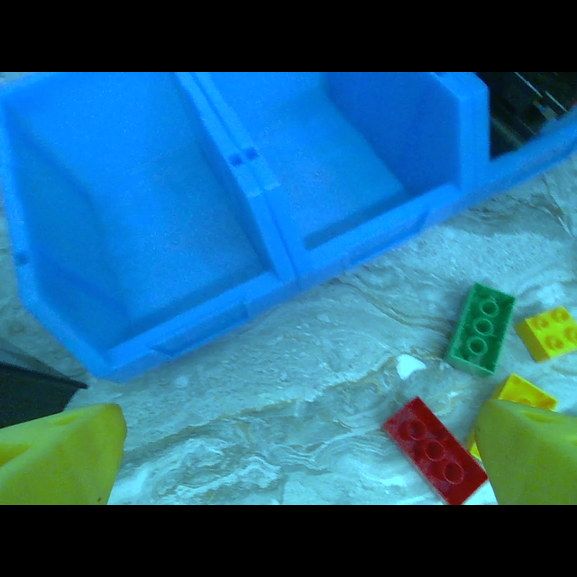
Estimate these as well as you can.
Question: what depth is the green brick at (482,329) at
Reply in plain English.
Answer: From the look of it, the green brick at (482,329) is 10.4 inches from the camera.

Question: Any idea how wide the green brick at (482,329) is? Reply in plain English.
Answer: A gripper closing on the green brick at (482,329) needs an opening of about 1.3 inches.

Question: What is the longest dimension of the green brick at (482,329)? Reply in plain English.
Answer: The longest measurement of the green brick at (482,329) is around 2.6 inches.

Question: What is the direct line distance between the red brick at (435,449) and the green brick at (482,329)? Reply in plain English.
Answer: The vector from the red brick at (435,449) to the green brick at (482,329) has a length of 3.8 inches.

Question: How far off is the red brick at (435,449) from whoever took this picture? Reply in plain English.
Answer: The estimated depth of the red brick at (435,449) from the camera is 9.1 inches.

